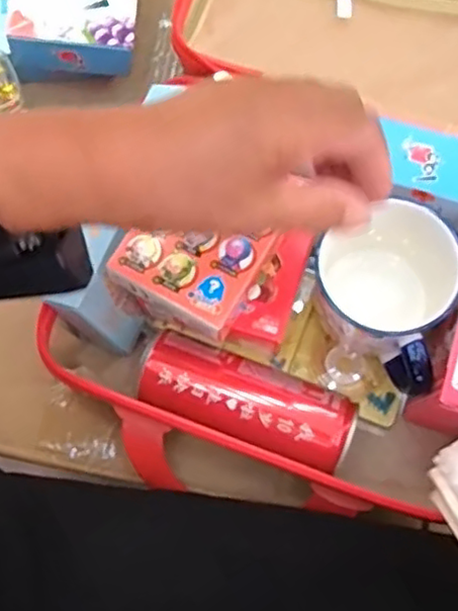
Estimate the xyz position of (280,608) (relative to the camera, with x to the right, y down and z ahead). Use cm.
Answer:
(2.9, 16.9, 37.3)

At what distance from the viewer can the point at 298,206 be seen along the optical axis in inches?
11.72

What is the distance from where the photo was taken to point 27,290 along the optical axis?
0.328 metres

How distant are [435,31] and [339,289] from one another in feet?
0.756

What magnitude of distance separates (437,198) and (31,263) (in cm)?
25.6

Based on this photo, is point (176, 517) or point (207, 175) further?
point (176, 517)

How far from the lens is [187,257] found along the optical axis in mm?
404

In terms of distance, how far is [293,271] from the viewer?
1.446 ft

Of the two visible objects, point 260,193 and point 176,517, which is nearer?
point 260,193

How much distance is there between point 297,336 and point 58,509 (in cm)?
20.2

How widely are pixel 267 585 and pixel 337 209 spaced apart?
0.718 ft

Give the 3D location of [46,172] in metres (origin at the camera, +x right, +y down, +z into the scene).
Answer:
(-0.074, -0.054, 0.264)

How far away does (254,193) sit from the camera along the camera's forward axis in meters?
0.284

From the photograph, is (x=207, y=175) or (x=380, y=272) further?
(x=380, y=272)

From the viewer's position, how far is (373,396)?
0.477 metres

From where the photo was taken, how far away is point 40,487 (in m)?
0.401

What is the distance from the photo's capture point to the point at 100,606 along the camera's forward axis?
1.246 feet

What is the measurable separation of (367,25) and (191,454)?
36.5 centimetres

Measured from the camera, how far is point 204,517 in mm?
402

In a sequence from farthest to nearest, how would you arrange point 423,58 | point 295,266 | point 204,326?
point 423,58
point 295,266
point 204,326

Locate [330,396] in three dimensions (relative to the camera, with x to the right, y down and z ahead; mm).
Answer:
(66, 59, 434)

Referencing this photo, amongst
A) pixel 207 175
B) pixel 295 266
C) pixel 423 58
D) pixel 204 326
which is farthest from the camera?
pixel 423 58

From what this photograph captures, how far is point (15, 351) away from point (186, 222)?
0.903 ft
